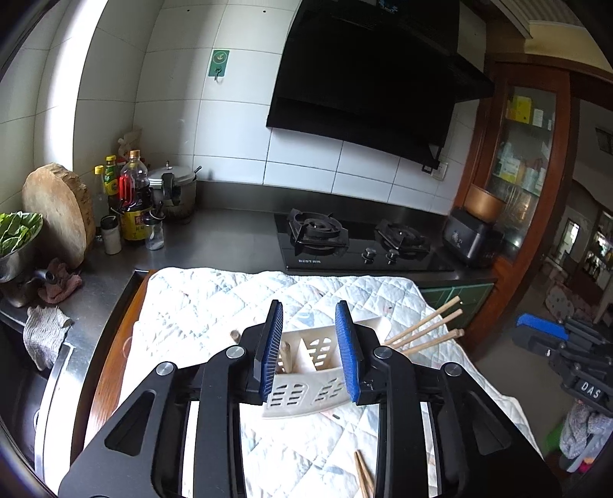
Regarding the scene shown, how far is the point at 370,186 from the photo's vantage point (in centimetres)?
114.9

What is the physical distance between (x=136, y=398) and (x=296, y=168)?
1.060 metres

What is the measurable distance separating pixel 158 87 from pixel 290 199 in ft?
2.701

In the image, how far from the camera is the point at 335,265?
2.509 feet

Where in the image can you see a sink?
(27, 383)

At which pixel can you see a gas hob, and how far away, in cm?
(356,241), 96.8 cm

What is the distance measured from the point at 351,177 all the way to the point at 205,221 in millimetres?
701

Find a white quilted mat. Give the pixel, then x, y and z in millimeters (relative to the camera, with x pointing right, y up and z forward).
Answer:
(215, 307), at (-199, -126, 463)

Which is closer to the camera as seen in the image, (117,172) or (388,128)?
(117,172)

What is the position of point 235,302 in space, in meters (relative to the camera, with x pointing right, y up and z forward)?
(-0.162, -0.119, 0.489)

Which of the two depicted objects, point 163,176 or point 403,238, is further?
point 403,238

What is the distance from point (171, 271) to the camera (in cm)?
52.1

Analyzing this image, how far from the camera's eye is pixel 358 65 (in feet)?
2.452

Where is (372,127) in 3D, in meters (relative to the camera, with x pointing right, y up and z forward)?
(0.280, 0.533, 0.928)

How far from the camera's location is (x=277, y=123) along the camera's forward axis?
33.37 inches

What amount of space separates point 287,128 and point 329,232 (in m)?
0.457

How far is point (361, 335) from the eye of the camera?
9.4cm

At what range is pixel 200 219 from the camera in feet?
2.821

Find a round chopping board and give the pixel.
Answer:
(58,215)

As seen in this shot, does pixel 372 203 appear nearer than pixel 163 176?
No

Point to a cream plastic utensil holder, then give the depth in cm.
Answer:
(307,377), 22.9 cm

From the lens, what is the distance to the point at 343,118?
34.86 inches
